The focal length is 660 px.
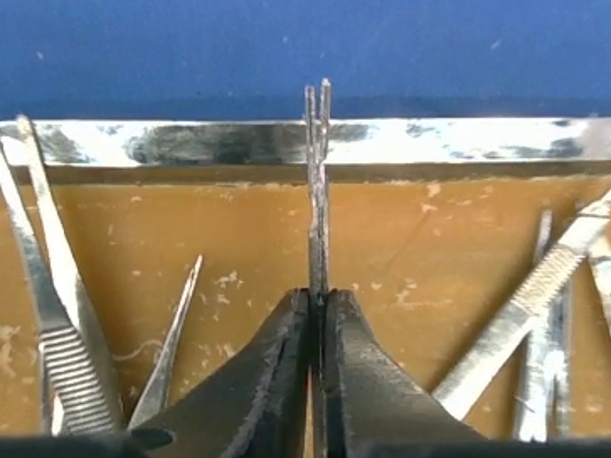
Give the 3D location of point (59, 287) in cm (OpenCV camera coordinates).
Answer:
(-6.1, 1.4, 17.1)

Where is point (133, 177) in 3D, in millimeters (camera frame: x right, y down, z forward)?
(-44, -13, 173)

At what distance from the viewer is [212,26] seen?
0.17m

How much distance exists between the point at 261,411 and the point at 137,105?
113 mm

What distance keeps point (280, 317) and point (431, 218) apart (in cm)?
7.5

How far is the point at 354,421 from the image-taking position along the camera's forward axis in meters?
0.08

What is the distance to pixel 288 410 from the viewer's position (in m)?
0.08

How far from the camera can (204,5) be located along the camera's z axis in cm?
17.4

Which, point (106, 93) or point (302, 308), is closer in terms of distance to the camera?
point (302, 308)

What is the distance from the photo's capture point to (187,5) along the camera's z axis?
0.17 meters

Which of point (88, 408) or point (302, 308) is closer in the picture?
point (302, 308)

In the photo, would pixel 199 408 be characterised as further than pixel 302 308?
No

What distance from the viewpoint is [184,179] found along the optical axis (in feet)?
0.57

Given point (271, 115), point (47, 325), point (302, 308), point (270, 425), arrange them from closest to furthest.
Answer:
point (270, 425) < point (302, 308) < point (47, 325) < point (271, 115)

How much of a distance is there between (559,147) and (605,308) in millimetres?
51

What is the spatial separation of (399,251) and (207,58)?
75 mm

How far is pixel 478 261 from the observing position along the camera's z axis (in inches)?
7.37

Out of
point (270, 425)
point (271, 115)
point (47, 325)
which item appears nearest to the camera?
point (270, 425)

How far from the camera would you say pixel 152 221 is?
178mm

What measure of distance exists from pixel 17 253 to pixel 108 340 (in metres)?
0.03

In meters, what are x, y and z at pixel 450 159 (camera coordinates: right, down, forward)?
(0.039, -0.019, 0.174)

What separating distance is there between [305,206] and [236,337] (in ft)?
0.13

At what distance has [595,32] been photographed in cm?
18.3
